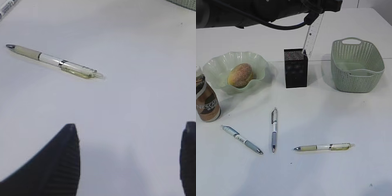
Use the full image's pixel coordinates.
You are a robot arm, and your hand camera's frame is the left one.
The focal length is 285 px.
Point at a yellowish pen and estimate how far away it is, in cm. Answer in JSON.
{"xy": [52, 60], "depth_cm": 40.5}
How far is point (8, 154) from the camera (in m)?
0.331
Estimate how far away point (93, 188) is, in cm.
31.6
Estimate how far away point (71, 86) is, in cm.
39.0
